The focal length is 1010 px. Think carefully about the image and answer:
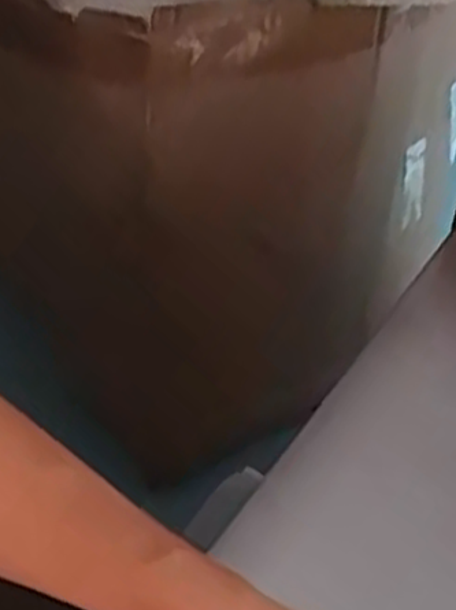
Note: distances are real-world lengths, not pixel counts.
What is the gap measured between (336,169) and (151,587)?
1.141 metres

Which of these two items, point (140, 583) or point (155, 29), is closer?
point (140, 583)

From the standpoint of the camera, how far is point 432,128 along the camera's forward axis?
4.871ft

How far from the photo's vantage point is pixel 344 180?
5.009 ft

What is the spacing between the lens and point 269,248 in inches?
57.72

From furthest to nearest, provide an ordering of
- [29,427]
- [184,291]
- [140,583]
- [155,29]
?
[184,291] → [155,29] → [29,427] → [140,583]

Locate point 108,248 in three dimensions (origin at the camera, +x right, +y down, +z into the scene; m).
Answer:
(-0.161, -0.074, 1.358)

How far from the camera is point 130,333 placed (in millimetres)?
1416

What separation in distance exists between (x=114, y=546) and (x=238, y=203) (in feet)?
3.184

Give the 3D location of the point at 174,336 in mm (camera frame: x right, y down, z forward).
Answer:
(-74, 44, 1389)

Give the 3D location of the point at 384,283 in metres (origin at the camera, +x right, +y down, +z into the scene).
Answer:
(0.240, -0.032, 1.586)

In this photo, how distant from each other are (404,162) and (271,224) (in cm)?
21.5

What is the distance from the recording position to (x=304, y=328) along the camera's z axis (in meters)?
1.597

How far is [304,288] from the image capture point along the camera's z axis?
5.194 feet

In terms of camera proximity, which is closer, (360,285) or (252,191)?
(252,191)

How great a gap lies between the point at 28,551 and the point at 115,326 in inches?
39.63

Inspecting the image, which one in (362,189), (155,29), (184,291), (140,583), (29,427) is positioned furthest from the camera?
(362,189)

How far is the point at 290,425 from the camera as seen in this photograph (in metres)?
1.634

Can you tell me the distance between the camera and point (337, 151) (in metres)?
1.449

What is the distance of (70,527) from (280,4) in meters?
0.906

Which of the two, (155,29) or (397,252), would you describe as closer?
(155,29)

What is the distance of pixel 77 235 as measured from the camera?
53.82 inches

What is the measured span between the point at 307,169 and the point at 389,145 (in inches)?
5.99
